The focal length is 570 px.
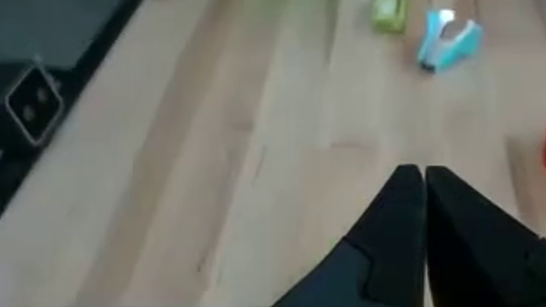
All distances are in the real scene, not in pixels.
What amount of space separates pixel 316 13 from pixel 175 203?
229 millimetres

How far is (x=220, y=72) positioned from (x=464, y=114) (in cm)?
19.4

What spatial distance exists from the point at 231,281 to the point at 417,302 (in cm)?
28.0

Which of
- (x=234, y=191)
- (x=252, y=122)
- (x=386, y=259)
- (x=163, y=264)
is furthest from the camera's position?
(x=252, y=122)

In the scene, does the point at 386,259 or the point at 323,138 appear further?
the point at 323,138

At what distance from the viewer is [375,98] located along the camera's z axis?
42.0 centimetres

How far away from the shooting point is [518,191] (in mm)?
344

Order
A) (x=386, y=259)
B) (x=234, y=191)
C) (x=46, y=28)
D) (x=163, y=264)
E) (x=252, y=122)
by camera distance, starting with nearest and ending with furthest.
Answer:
(x=386, y=259) < (x=163, y=264) < (x=234, y=191) < (x=252, y=122) < (x=46, y=28)

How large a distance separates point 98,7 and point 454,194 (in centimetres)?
213.8

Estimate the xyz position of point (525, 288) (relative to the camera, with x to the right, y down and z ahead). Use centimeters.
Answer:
(2.7, 1.5, 5.9)

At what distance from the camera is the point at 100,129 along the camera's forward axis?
1.419 ft

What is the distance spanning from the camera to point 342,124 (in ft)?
1.33

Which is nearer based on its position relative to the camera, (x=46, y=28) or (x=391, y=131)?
(x=391, y=131)

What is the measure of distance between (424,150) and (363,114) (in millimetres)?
56

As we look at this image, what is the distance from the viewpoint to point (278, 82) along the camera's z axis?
0.45 m

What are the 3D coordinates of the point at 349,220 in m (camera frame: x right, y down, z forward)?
(0.048, 0.041, 0.348)

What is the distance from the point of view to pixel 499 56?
1.433ft

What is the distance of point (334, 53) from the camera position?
466 millimetres

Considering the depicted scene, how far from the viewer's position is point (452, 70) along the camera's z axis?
1.416 ft

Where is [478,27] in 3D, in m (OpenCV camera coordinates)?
(0.165, -0.101, 0.431)

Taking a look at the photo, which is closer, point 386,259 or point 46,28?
point 386,259

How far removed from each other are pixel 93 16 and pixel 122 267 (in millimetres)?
1830

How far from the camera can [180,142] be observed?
41.4 cm
